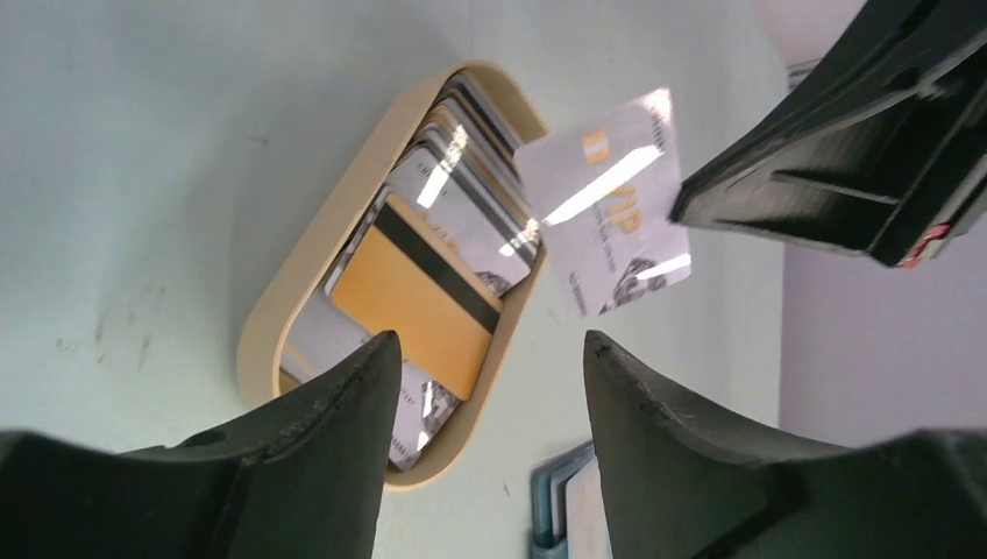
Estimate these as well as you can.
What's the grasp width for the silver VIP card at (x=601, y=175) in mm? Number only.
53

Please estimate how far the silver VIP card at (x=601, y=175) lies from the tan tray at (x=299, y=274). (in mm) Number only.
112

